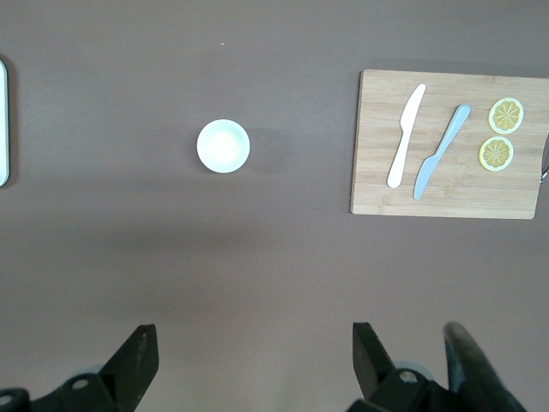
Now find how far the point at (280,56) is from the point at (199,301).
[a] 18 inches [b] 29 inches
a
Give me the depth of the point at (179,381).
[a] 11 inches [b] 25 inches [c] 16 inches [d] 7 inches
b
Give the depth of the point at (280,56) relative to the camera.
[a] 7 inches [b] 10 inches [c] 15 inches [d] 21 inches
d
